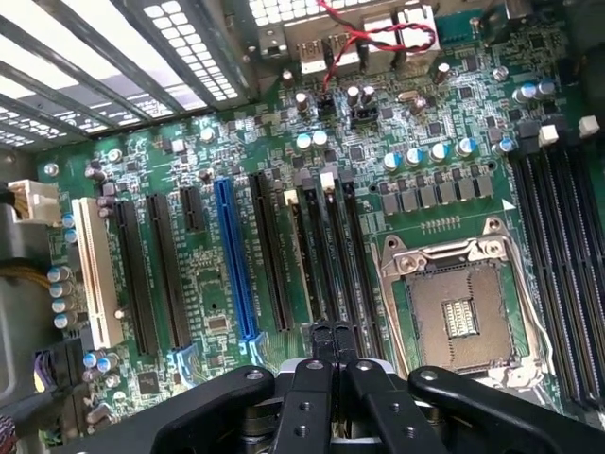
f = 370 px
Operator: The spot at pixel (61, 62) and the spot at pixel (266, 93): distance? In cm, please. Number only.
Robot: 10.4
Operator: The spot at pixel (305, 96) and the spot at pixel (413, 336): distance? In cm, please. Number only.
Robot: 14.5
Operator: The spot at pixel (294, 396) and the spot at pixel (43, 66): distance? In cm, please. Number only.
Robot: 15.9
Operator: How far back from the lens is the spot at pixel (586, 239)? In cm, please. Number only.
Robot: 19.9
